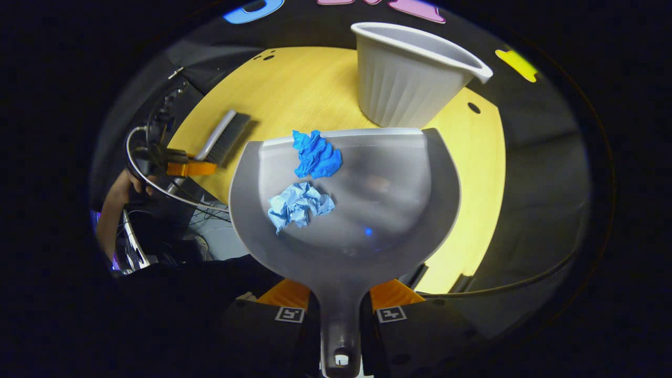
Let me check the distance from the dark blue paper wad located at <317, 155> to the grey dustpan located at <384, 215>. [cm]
About 8.6 centimeters.
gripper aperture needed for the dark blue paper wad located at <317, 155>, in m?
About 0.041 meters.
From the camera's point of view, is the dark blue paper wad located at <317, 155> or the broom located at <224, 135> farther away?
The broom.
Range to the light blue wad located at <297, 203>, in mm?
About 149 millimeters.
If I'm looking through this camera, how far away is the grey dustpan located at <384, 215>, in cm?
About 14.3 centimeters.
